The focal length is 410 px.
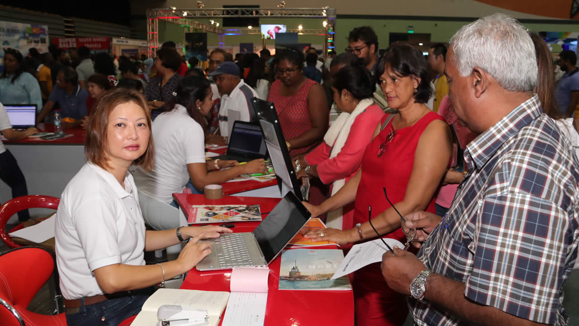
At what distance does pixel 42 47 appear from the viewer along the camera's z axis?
11727 mm

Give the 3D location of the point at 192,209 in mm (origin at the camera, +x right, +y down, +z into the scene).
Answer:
(-528, 252, 2242)

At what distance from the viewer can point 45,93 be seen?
7742 millimetres

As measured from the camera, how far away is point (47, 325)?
1552 millimetres

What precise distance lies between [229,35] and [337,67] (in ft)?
51.0

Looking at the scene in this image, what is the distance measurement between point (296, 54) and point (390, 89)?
76.0 inches

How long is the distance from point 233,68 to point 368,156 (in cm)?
278

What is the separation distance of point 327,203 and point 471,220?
126cm

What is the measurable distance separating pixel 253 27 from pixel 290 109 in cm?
1494

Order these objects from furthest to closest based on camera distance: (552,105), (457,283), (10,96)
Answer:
1. (10,96)
2. (552,105)
3. (457,283)

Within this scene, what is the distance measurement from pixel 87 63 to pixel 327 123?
5817 mm

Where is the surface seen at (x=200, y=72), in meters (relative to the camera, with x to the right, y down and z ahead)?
(-1.08, -1.09, 5.00)

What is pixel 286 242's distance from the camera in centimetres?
152

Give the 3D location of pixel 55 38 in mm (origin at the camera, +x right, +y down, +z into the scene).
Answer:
(-7233, -3844, 12758)

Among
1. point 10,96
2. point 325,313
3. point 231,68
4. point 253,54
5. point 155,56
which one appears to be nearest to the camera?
point 325,313

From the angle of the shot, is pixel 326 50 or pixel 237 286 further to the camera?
pixel 326 50

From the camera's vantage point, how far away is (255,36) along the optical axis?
18.0 m

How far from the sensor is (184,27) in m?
16.7

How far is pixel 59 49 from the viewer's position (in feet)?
30.7

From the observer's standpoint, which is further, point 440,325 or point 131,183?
point 131,183

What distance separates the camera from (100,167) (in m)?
1.56

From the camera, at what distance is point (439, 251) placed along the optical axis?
3.70 feet

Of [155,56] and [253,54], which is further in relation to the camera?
[155,56]
